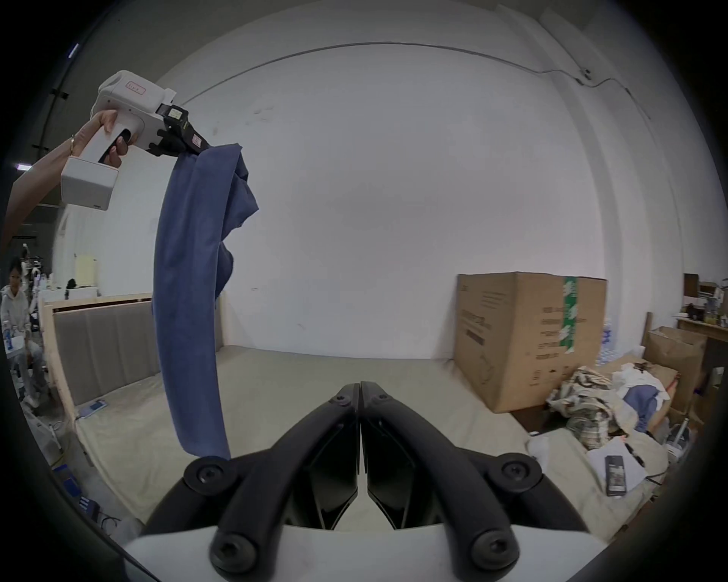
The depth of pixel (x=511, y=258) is 1.11 m.
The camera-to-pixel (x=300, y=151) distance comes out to 1.22 m.
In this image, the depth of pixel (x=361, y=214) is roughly 1.20 m.
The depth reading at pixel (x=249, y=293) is 1.31 m.
